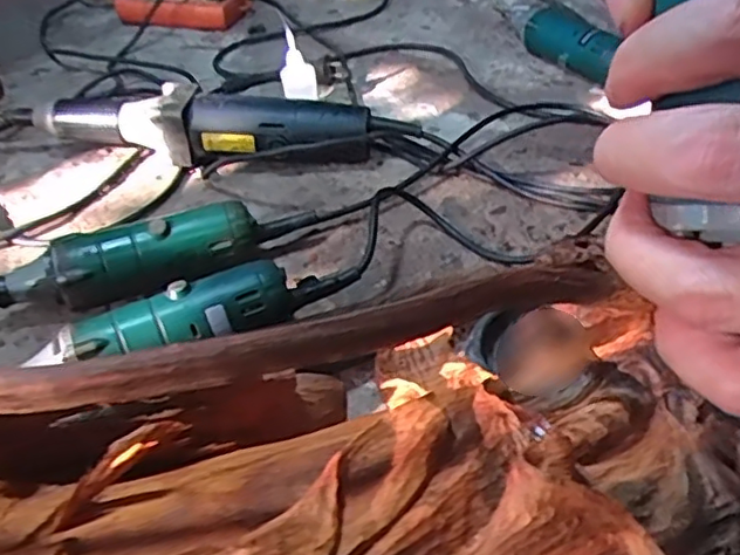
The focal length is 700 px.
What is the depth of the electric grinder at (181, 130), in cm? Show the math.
Edges: (55, 100), (347, 137)
Actual size ≈ 29.2 cm
Apparent size = √((347 - 55)² + (137 - 100)²) = 294 px
Depth = focal length × actual size / apparent size = 700 × 29.2 / 294 = 69.5 cm
